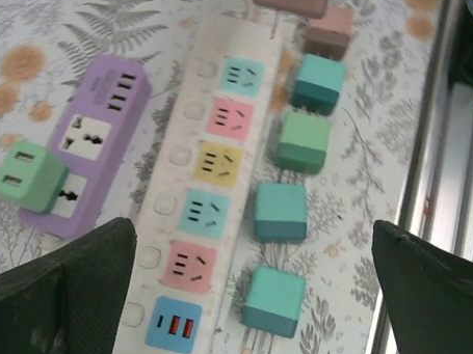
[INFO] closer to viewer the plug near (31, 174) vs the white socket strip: the plug
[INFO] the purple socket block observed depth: 34.4 cm
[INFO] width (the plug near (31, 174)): 4.4 cm
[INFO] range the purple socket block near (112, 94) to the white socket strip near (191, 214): 12.5 cm
